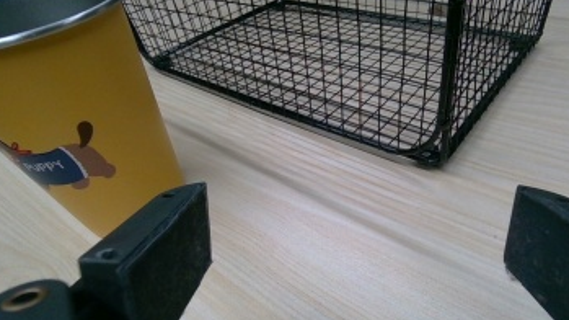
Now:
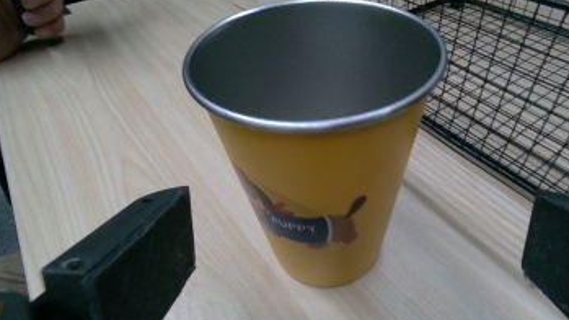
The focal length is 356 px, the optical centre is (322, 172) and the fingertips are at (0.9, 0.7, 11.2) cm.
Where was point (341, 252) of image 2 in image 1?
[110, 188]
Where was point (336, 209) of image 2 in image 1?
[68, 139]
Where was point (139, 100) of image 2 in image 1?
out of view
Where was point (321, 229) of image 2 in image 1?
[69, 163]
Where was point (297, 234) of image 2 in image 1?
[53, 175]
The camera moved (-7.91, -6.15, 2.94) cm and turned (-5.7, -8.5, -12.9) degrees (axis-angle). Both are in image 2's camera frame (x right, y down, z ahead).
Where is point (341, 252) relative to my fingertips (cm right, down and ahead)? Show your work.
In image 1: (110, 188)
Lens distortion: small
Corrected for the turn = (110, 188) rotated by (5.7, 8.5, 12.9) degrees = (180, 114)
Disparity in x = 180 - 341 = -161 px
Pixels from centre = 180 - 322 = -142 px
Depth = (focal length · move right - pixels from centre · move ahead) / disparity = (356 · (-7.91) - (-142) · 2.94) / (-161) = (-2815.96 - (-417.48)) / (-161) = -2398.48 / (-161) = 14.9 cm
Right of the camera = (x - centre x) · depth / focal length = (341 - 322) · 14.9 / 356 = 0.8 cm
Down from the camera = (y - centre y) · depth / focal length = (252 - 172) · 14.9 / 356 = 3.3 cm
Offset = (right, down, depth) - fingertips = (0.8, 3.3, 14.9) - (0.9, 0.7, 11.2) = (-0.1, 2.6, 3.7) cm
Between the fingers? no
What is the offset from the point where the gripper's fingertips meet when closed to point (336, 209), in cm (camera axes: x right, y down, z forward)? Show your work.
In image 1: (68, 139)
Lens distortion: small
Corrected for the turn = (68, 139) rotated by (5.7, 8.5, 12.9) degrees = (152, 61)
Disparity in x = 152 - 336 = -184 px
Pixels from centre = 152 - 322 = -170 px
Depth = (focal length · move right - pixels from centre · move ahead) / disparity = (356 · (-7.91) - (-170) · 2.94) / (-184) = (-2815.96 - (-499.8)) / (-184) = -2316.16 / (-184) = 12.6 cm
Right of the camera = (x - centre x) · depth / focal length = (336 - 322) · 12.6 / 356 = 0.5 cm
Down from the camera = (y - centre y) · depth / focal length = (209 - 172) · 12.6 / 356 = 1.3 cm
Offset = (right, down, depth) - fingertips = (0.5, 1.3, 12.6) - (0.9, 0.7, 11.2) = (-0.4, 0.6, 1.4) cm
Between the fingers? maybe
